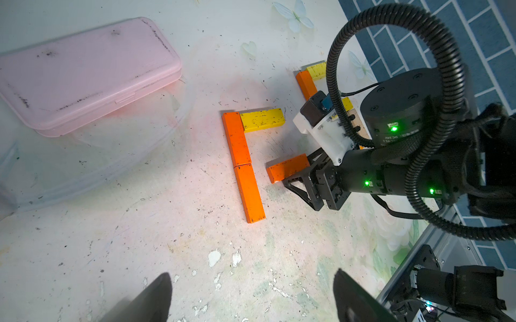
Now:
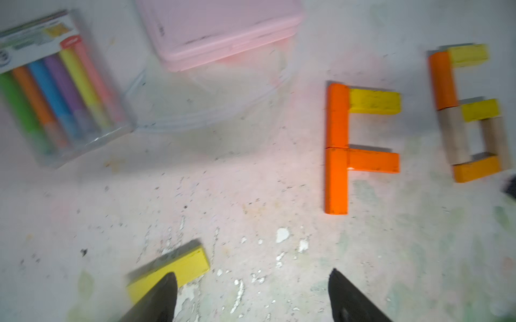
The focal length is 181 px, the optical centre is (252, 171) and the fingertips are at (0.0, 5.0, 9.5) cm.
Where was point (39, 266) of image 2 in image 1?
out of view
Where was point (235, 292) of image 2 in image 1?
out of view
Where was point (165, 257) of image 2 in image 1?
out of view
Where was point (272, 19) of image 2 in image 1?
[151, 71]
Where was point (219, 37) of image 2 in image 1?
[98, 97]
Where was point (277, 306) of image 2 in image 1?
out of view
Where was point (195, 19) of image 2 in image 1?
[65, 85]
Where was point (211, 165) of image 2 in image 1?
[123, 218]
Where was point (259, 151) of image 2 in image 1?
[172, 188]
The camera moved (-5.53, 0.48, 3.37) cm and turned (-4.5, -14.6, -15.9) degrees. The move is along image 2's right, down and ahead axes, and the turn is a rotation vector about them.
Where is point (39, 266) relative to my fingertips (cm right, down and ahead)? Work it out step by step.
Same point in image 1: out of view, so can't triangulate
Depth by eye ~ 19.6 cm
Right of the camera ~ -23.1 cm
Down from the camera ~ 9.6 cm
Offset = (right, down, depth) - fingertips = (-23.1, 9.6, 19.6) - (0.0, 5.0, 9.5) = (-23.1, 4.6, 10.1) cm
If I closed now, would that point be between the fingertips? no
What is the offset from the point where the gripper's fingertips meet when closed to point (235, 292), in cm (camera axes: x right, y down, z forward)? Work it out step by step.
Same point in image 1: out of view, so can't triangulate
Depth by eye ~ 23.3 cm
Right of the camera ~ -2.1 cm
Down from the camera ~ 14.4 cm
Offset = (right, down, depth) - fingertips = (-2.1, 14.4, 23.3) - (0.0, 5.0, 9.5) = (-2.1, 9.4, 13.8) cm
If I closed now, would that point be between the fingertips? no
